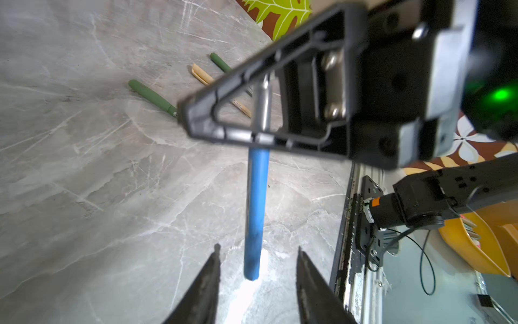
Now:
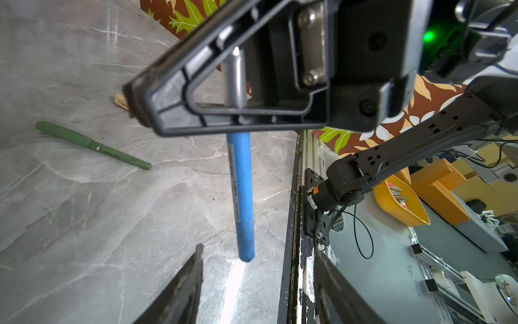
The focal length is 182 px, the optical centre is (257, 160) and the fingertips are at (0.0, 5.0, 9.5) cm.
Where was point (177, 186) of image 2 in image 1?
[237, 166]
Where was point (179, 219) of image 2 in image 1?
[236, 198]
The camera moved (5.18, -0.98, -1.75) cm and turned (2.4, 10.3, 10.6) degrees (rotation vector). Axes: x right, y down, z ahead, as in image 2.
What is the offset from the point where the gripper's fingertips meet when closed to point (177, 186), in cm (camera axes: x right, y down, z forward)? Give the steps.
In image 1: (237, 166)
Lens distortion: small
Without the rotation = (237, 166) rotated by (-2.4, -10.3, -10.6) degrees = (205, 181)
Parallax in x = 205 - 177 = 28 px
Pixels from centre = 205 - 257 = -52 px
Depth = (focal length * move right - pixels from centre * move ahead) / parallax = (182 * 5.18 - (-52) * (-1.75)) / 28 = (942.76 - 91) / 28 = 851.76 / 28 = 30.4 cm
Right of the camera = (x - centre x) * depth / focal length = (177 - 257) * 30.4 / 182 = -13.4 cm
Down from the camera = (y - centre y) * depth / focal length = (186 - 160) * 30.4 / 182 = 4.3 cm
From the fingertips = (right, down, depth) - fingertips = (-13.4, 4.3, 30.4) - (0.0, 5.0, 9.5) = (-13.4, -0.7, 20.9) cm
Between the fingers? no
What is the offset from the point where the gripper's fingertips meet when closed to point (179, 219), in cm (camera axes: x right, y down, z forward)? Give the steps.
In image 1: (236, 198)
Lens distortion: small
Without the rotation = (236, 198) rotated by (-2.4, -10.3, -10.6) degrees = (210, 214)
Parallax in x = 210 - 179 = 31 px
Pixels from centre = 210 - 257 = -47 px
Depth = (focal length * move right - pixels from centre * move ahead) / parallax = (182 * 5.18 - (-47) * (-1.75)) / 31 = (942.76 - 82.25) / 31 = 860.51 / 31 = 27.8 cm
Right of the camera ~ -12.0 cm
Down from the camera ~ 8.5 cm
From the fingertips = (right, down, depth) - fingertips = (-12.0, 8.5, 27.8) - (0.0, 5.0, 9.5) = (-12.0, 3.5, 18.3) cm
Between the fingers? no
